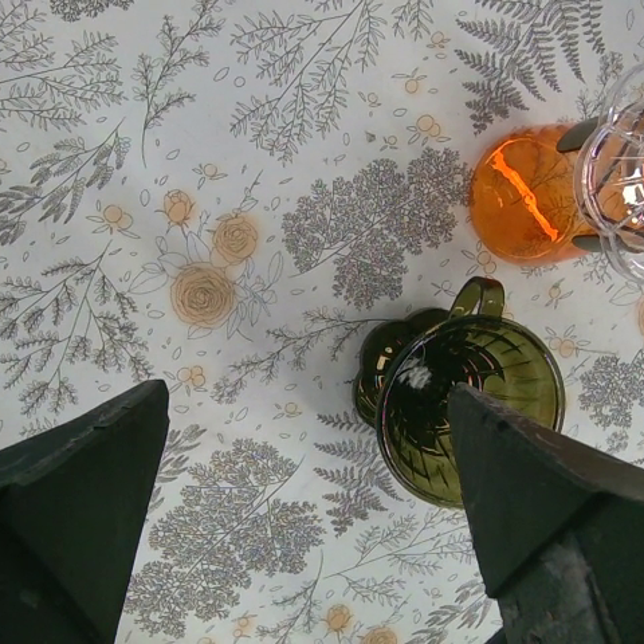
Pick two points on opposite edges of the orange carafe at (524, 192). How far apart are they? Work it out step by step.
Physical size ≈ 8.7 cm
Endpoints: (511, 134), (540, 264)
Apparent size = √((540 - 511)² + (264 - 134)²) = 133 px
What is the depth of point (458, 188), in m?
0.34
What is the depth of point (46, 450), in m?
0.09
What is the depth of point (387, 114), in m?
0.33
